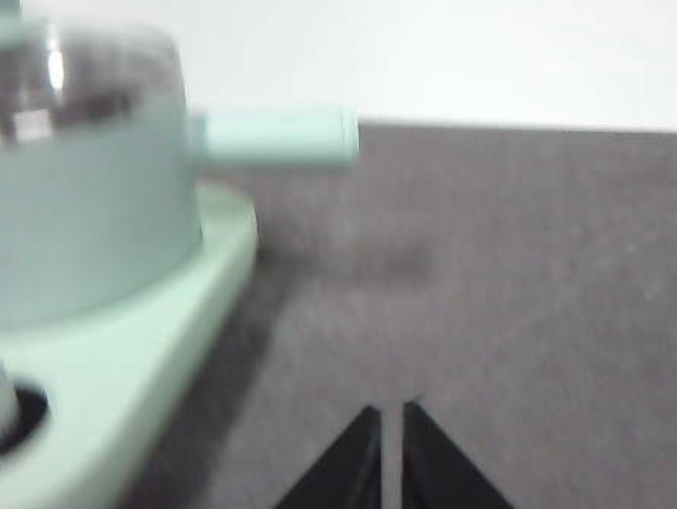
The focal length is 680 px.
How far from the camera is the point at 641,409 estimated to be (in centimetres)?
32.1

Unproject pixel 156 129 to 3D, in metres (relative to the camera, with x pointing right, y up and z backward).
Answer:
(-0.078, 0.054, -0.304)

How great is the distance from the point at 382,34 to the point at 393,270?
0.34m

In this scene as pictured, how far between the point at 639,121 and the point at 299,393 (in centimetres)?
51.8

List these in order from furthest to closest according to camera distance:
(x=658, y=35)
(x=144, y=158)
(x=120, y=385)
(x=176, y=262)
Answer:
(x=658, y=35)
(x=176, y=262)
(x=144, y=158)
(x=120, y=385)

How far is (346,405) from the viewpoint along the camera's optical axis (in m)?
0.33

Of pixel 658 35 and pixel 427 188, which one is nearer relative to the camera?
pixel 427 188

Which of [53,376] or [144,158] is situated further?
[144,158]

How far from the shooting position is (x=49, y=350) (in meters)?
0.29

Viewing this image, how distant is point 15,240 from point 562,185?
0.43m

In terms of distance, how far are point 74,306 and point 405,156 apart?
0.40 metres

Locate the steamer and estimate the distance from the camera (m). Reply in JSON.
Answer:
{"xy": [37, 208], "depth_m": 0.275}

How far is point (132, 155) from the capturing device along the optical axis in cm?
29.5

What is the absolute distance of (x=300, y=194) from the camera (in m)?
0.56

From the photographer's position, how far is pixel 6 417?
0.797ft

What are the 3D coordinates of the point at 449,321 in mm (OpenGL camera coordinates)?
(65, -39, -395)

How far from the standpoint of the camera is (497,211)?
0.53m

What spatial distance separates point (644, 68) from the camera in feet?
2.17
